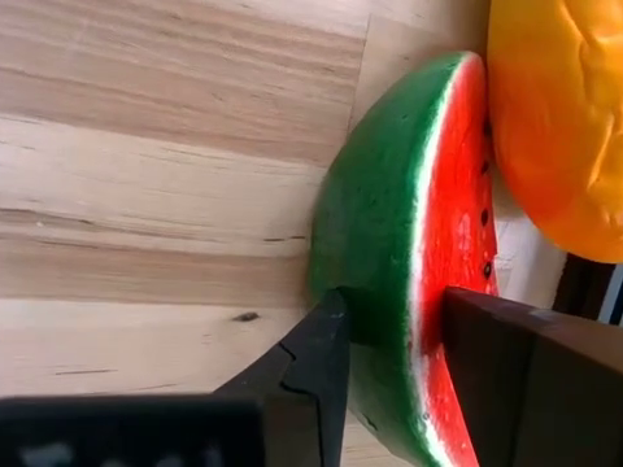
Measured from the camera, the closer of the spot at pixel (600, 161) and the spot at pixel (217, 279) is the spot at pixel (600, 161).
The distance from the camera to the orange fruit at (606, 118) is 9.3 centimeters.
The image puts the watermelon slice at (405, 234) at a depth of 9.2 centimeters.
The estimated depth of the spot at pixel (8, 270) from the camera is 10.8 centimeters.
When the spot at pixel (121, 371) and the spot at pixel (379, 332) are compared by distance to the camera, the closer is the spot at pixel (379, 332).
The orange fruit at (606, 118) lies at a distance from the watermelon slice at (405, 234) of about 5.7 centimeters.
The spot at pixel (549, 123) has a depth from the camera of 10.1 centimeters.
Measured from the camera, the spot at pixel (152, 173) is 11.1 centimeters away.
